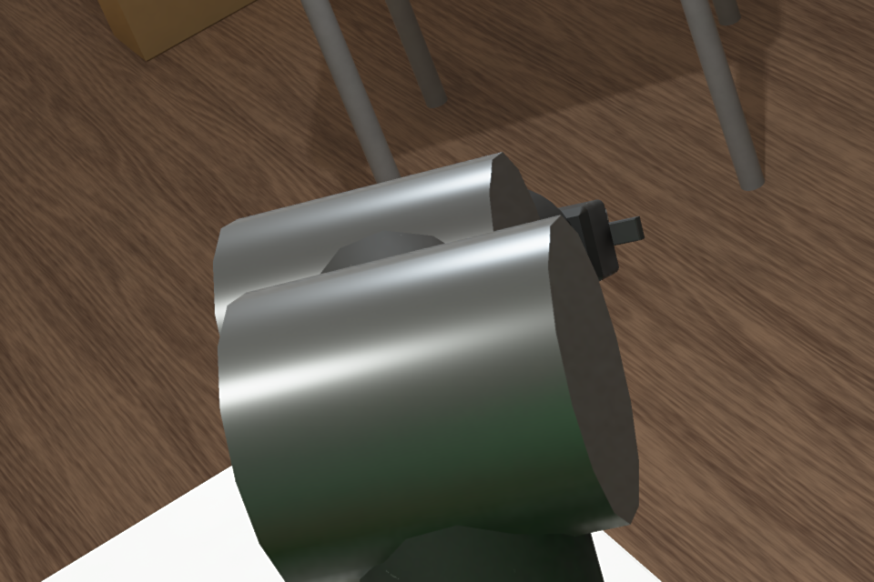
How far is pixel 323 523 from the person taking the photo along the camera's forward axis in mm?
675

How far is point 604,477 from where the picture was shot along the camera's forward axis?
66.9 centimetres

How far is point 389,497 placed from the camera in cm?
66.9

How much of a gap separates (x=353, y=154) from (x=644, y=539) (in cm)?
92.7

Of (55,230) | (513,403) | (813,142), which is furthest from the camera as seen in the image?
(55,230)

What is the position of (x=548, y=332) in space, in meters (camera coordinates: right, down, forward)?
(0.029, 0.011, 0.653)

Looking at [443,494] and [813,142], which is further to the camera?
[813,142]

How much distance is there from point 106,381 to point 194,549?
1628 millimetres

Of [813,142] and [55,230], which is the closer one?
[813,142]

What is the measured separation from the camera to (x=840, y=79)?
283.8cm

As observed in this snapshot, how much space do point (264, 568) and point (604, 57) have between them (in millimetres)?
1933

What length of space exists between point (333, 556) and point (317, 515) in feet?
0.056

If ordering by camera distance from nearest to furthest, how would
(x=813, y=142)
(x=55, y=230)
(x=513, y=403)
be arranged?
(x=513, y=403)
(x=813, y=142)
(x=55, y=230)

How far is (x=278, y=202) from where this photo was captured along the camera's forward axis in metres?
3.044

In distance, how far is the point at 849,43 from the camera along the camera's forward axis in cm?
289.6

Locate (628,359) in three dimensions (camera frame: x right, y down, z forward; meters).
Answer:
(0.196, 0.070, 2.535)

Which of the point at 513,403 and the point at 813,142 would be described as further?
the point at 813,142

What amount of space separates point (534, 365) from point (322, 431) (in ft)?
0.201

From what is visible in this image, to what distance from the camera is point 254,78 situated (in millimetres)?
3341

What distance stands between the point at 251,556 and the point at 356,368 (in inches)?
22.06

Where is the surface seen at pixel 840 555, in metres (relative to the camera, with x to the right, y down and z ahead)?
(0.357, 0.234, 2.191)

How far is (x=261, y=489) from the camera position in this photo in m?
0.673

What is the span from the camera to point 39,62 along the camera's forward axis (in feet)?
11.869
